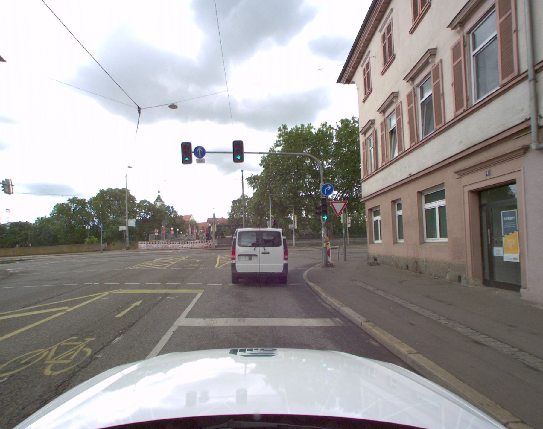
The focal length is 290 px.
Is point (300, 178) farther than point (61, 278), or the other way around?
point (300, 178)

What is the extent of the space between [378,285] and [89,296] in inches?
317

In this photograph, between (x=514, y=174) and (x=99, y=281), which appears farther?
(x=99, y=281)

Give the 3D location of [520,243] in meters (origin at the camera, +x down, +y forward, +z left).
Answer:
(0.65, 6.68, -5.31)

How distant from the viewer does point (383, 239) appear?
46.1ft

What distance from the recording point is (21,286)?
908cm

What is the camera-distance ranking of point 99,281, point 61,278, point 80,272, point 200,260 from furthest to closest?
point 200,260, point 80,272, point 61,278, point 99,281

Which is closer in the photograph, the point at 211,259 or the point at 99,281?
the point at 99,281

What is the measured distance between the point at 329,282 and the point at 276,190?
102ft

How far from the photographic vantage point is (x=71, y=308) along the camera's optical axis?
19.1 ft

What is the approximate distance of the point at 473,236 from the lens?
26.8 feet

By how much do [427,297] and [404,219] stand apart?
18.4 feet

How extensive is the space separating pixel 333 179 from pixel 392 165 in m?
28.9

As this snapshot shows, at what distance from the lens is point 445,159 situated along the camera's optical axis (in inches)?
360

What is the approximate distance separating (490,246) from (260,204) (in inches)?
1497

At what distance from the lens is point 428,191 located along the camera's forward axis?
10.6m

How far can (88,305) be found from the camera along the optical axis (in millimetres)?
6086

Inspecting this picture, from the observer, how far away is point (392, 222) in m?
13.0

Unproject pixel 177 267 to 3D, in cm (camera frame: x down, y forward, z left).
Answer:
(266, 1426, 485)

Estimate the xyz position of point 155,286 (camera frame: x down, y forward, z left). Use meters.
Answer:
(2.22, 8.68, 3.68)

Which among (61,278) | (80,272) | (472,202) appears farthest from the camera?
(80,272)

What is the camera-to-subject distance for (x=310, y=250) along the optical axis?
26.2 m

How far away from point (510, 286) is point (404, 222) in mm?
4943
